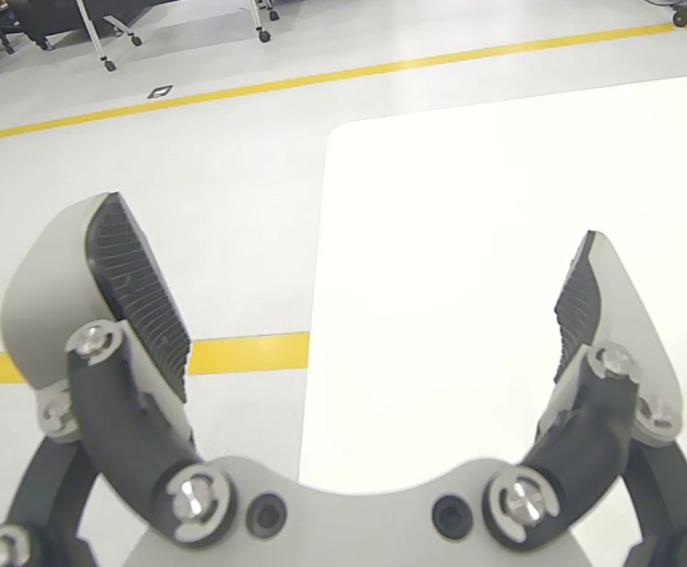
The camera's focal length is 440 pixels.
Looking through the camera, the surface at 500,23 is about 2.06 m away.
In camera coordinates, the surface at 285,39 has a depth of 2.43 m.
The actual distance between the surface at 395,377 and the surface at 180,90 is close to 2.44 m.
